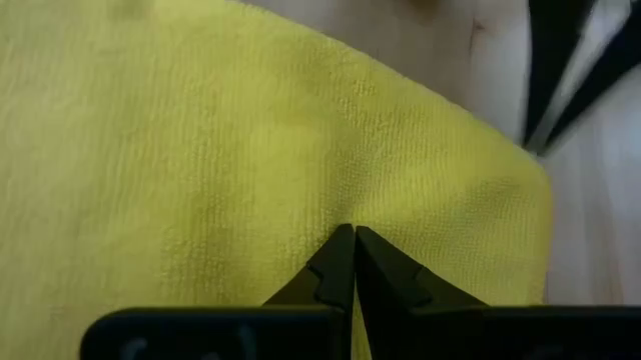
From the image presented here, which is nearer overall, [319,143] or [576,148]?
[319,143]

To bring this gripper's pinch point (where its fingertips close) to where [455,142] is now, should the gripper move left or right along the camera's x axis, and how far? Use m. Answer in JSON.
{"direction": "right", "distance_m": 0.041}

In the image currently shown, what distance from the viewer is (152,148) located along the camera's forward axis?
9.4 cm

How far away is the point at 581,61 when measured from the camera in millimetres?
168

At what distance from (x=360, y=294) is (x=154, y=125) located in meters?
0.077

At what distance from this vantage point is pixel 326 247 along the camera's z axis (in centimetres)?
8.7

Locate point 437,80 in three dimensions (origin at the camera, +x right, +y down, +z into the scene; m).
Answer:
(0.044, -0.039, 0.124)

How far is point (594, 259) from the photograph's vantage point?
0.453ft

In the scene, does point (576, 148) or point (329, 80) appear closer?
point (329, 80)

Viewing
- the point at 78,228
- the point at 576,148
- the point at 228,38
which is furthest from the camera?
the point at 576,148

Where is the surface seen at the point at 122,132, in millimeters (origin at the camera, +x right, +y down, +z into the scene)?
(-58, -15, 93)

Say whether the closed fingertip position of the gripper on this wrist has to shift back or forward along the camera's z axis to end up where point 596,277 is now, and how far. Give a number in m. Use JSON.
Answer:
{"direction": "forward", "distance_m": 0.026}

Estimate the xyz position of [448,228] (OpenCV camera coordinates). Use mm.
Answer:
(45, 16, 117)

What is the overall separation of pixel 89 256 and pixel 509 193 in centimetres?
14.1

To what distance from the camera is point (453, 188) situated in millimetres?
119

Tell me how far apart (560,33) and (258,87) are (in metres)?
0.125

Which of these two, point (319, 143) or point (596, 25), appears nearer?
point (319, 143)

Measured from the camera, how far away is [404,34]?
121mm

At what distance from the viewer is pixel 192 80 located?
0.101 m

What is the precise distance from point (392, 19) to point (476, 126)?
0.052 m

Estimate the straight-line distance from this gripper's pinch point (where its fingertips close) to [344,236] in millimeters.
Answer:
15

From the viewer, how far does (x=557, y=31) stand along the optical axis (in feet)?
0.434

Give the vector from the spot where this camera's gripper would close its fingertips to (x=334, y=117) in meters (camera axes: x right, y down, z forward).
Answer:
(-0.006, -0.042, 0.004)

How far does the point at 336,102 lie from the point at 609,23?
0.637 ft

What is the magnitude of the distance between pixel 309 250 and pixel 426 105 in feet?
0.229

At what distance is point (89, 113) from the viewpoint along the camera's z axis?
9.1 cm

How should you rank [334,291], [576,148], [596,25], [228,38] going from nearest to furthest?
1. [334,291]
2. [228,38]
3. [576,148]
4. [596,25]
